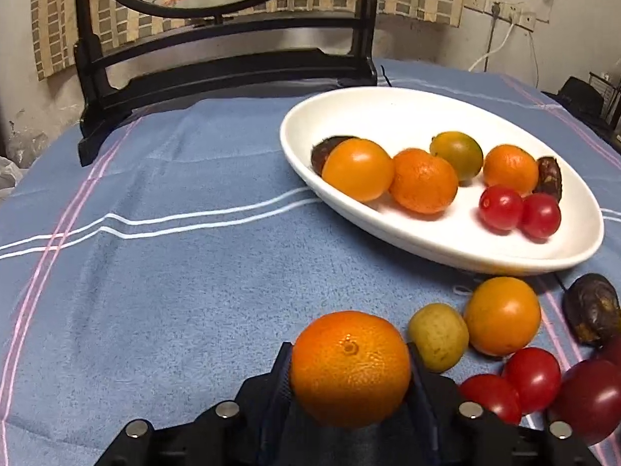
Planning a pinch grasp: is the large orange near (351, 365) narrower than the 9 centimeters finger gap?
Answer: yes
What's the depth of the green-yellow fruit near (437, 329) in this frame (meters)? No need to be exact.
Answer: I'd estimate 0.12 meters.
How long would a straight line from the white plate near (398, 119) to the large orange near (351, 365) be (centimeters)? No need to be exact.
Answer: Straight line: 26 centimeters.
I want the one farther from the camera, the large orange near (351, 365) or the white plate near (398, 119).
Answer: The white plate is farther.
